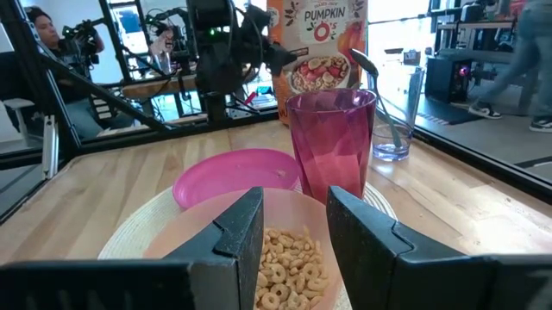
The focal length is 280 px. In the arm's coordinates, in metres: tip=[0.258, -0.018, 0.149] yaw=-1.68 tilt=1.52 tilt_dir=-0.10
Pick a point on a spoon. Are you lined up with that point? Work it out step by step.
Spoon: at (359, 56)
Spot straight below the gripper: below the image
Error right in the image ≈ 0.118 m
Error up in the image ≈ 0.350 m
Image right, in the arm's axes = (cos(yaw), sin(yaw)) = (cos(-1.68), sin(-1.68)) = (-0.109, -0.994)
Image up, in the arm's axes = (-sin(yaw), cos(yaw)) = (0.994, -0.109)
Move = error right × image right + error up × image up = 0.118 × (-0.109, -0.994) + 0.350 × (0.994, -0.109) = (0.335, -0.155) m
Goal = tip + move = (0.258, -0.018) + (0.335, -0.155) = (0.593, -0.173) m
Distance to move = √(0.335² + (-0.155)²) = 0.369 m
Lined up (within 0.02 m)? 0.369 ≥ 0.02, so no
